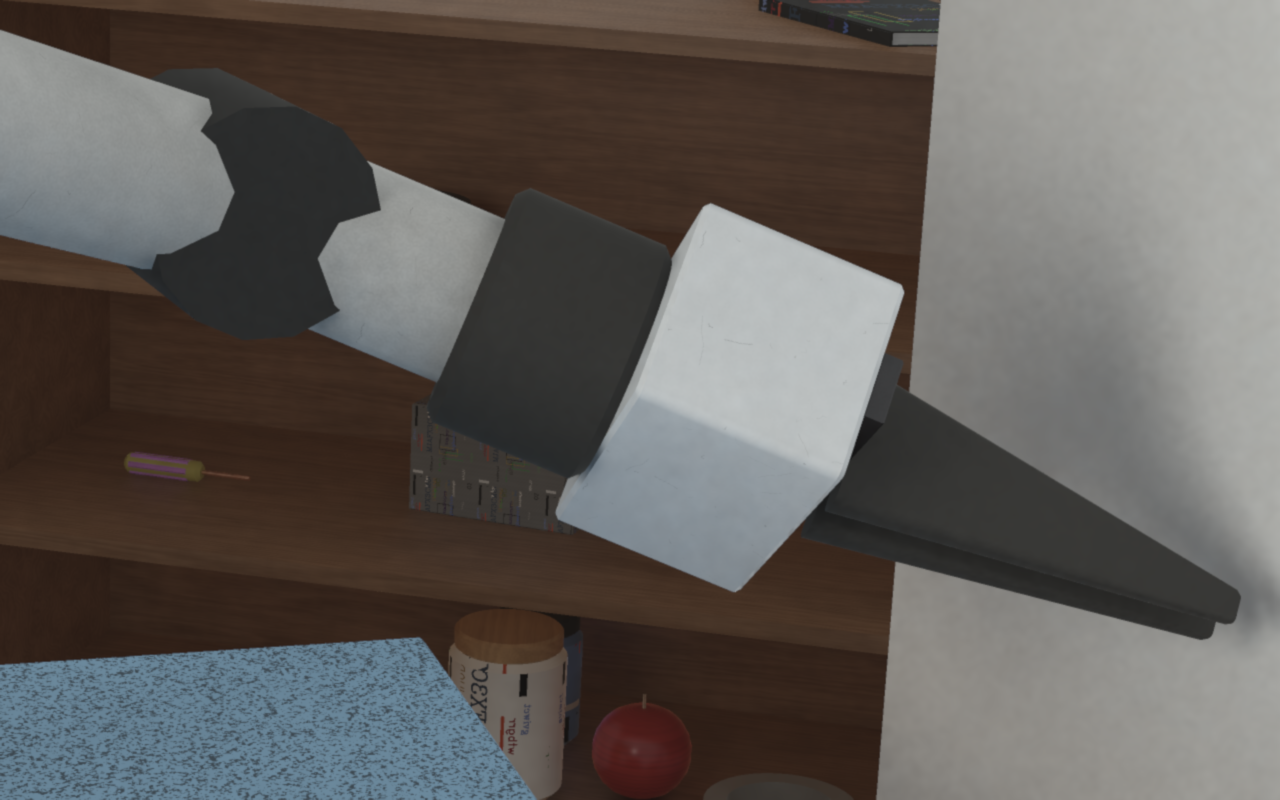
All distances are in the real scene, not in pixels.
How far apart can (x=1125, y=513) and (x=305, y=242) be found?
290 mm

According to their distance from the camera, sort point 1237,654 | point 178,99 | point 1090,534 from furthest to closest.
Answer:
point 1237,654
point 1090,534
point 178,99

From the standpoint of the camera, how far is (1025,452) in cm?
89.7

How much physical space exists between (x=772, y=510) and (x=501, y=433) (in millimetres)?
74

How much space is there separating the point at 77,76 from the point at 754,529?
0.215 meters

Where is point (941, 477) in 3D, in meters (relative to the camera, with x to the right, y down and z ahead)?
(0.081, 0.021, 0.717)

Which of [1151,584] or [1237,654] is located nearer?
[1151,584]

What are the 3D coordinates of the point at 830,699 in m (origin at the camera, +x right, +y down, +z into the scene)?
(0.147, 0.232, 2.055)

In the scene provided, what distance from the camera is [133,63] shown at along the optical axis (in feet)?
6.739

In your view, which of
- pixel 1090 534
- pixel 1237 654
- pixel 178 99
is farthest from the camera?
pixel 1237 654

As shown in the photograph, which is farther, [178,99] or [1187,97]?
[1187,97]

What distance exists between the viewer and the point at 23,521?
6.039ft

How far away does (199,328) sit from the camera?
6.875 ft

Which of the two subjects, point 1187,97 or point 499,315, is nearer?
point 499,315

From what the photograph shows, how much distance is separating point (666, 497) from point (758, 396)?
0.055 m

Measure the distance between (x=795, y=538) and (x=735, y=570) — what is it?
3.788ft

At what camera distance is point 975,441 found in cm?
72.4

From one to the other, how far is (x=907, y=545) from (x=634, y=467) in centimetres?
8.2

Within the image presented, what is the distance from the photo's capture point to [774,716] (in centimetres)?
206.7

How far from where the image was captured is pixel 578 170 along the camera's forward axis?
1997 millimetres

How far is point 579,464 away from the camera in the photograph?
70.5 cm

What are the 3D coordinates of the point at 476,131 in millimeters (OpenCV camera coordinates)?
(-123, -203, 2007)

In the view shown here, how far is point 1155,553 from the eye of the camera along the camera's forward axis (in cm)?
72.8
